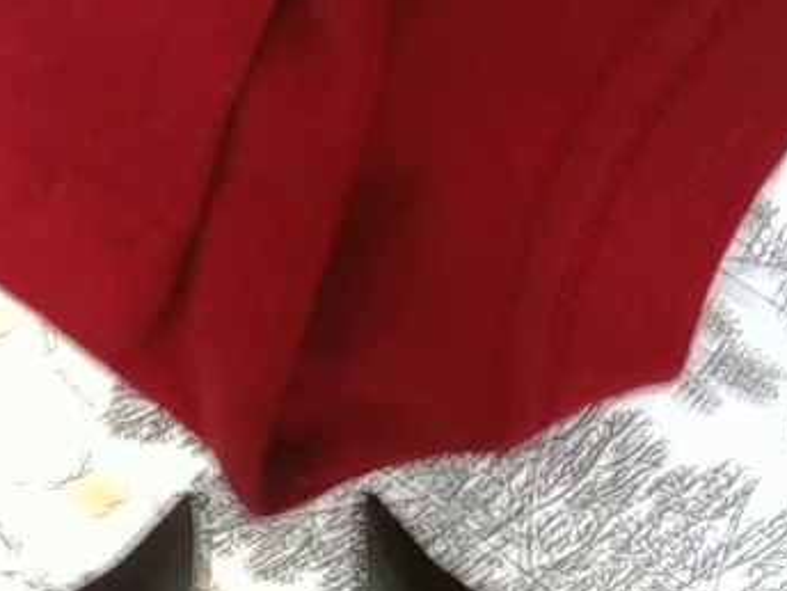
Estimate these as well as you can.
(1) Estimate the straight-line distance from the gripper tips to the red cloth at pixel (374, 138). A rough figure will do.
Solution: 6 centimeters
